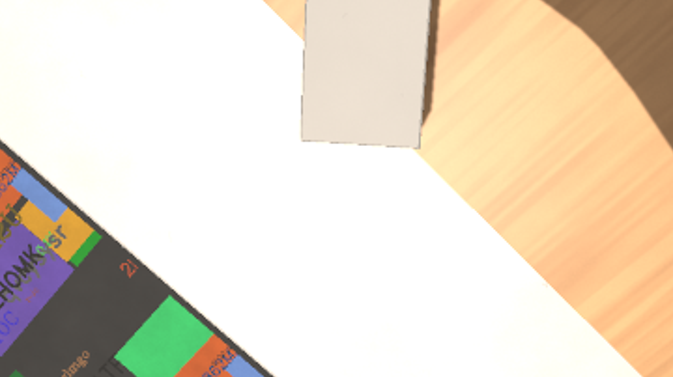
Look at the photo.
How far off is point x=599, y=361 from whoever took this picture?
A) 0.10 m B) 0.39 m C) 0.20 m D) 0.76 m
B
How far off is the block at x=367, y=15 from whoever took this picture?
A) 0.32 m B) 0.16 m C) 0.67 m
A
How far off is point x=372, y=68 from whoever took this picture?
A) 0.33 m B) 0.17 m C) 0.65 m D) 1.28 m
A
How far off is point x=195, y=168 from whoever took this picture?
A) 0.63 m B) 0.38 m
B
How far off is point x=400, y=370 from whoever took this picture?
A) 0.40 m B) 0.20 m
A
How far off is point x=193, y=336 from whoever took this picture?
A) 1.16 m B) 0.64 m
A
